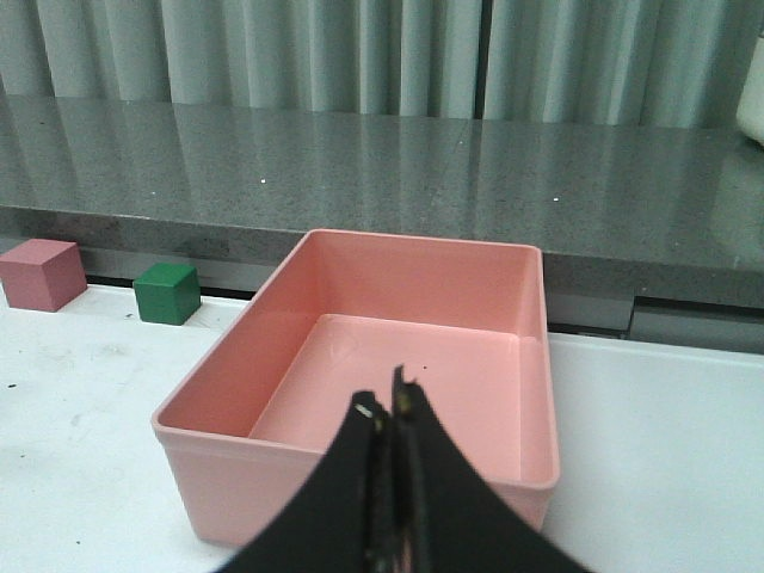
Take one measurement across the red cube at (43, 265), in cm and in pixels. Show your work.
Physical size ~ 8.4 cm
Edges: (43, 239), (43, 309)
Apparent size = 309 - 239 = 70 px
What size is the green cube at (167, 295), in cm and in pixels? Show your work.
Physical size ~ 6.5 cm
Edges: (167, 264), (167, 322)
Apparent size = 322 - 264 = 58 px
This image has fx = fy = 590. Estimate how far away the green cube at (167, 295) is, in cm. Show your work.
Distance = focal length * physical size / apparent size = 590 * 6.5 / 58 = 66.1 cm
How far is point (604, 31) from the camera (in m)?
1.078
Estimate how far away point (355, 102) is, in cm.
124.7
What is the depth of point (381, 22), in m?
1.146
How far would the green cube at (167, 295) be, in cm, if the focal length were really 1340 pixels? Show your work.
Distance = focal length * physical size / apparent size = 1340 * 6.5 / 58 = 150.2 cm
